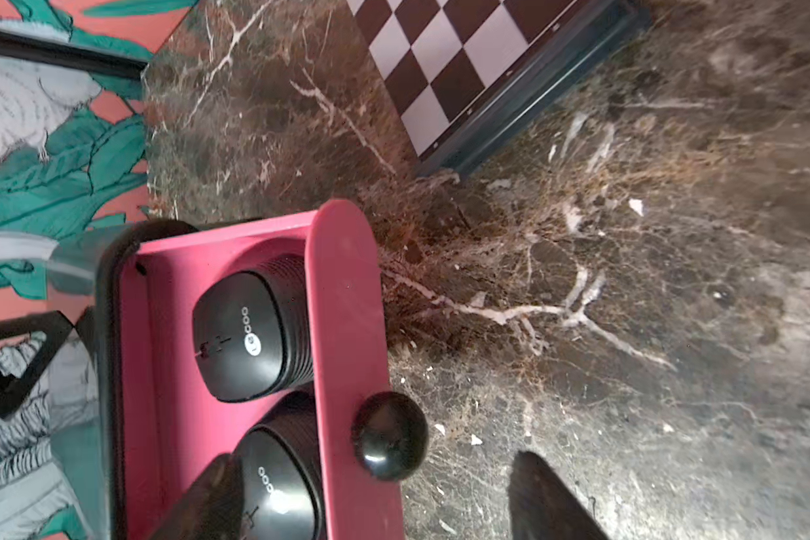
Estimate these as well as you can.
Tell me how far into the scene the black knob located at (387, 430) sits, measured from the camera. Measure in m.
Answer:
about 0.164 metres
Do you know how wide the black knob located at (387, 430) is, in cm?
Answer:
about 2.9 centimetres
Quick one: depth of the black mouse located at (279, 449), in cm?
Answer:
about 19.0 centimetres
